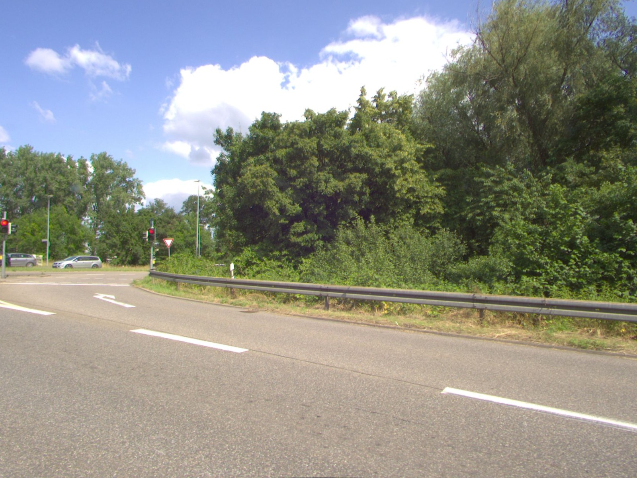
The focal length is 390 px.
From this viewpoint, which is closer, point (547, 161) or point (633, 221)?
point (633, 221)

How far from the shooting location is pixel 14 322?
26.9ft

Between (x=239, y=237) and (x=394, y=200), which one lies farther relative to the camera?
(x=239, y=237)

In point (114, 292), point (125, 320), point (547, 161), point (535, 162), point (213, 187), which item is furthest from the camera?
point (213, 187)

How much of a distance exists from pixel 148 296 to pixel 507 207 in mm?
18713

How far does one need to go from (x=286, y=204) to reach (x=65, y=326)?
1436cm

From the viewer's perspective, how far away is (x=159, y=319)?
8882 millimetres

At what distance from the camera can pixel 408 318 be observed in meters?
9.07

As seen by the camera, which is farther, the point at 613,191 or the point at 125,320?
the point at 613,191

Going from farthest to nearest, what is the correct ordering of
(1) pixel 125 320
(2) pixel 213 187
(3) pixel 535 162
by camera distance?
(2) pixel 213 187 > (3) pixel 535 162 > (1) pixel 125 320

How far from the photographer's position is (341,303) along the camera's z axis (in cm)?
1104

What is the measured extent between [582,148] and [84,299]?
996 inches

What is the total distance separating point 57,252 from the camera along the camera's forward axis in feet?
252

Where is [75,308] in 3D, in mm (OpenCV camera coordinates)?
(-6327, 1743, 10160)

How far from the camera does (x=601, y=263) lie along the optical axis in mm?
10375

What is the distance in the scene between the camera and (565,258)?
1123 cm

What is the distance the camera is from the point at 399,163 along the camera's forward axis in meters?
23.3

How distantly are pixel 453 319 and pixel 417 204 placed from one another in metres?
17.1

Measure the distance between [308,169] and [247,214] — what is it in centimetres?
768

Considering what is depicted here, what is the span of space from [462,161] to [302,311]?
771 inches

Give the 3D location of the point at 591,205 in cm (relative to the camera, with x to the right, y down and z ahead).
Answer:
(813, -95, 1167)

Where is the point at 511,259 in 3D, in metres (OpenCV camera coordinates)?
(5.87, 0.59, 11.88)

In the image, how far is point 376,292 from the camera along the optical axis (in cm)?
956
